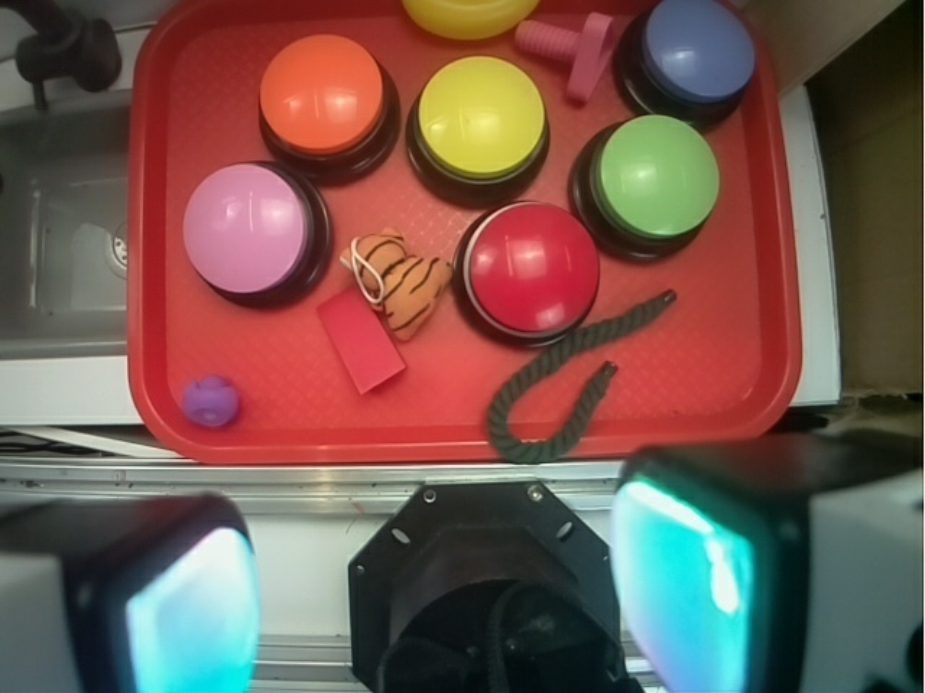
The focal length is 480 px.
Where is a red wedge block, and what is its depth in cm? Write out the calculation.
Pixel: (360, 341)
Endpoints: (337, 352), (382, 325)
Apparent span = √((382 − 337)² + (352 − 325)²) = 52 px
True span ≈ 3.0 cm
Distance from the camera = focal length × true span / apparent span = 480 × 3.0 / 52 = 27.7 cm
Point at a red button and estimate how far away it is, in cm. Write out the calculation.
Pixel: (531, 266)
Endpoints: (492, 215), (571, 327)
Apparent span = √((571 − 492)² + (327 − 215)²) = 137 px
True span ≈ 7.6 cm
Distance from the camera = focal length × true span / apparent span = 480 × 7.6 / 137 = 26.6 cm
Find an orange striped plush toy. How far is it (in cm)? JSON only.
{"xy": [405, 282], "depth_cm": 25.4}
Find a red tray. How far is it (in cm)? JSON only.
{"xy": [737, 360], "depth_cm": 29.4}
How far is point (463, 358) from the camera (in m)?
0.291
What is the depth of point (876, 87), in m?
0.262
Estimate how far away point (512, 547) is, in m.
0.233
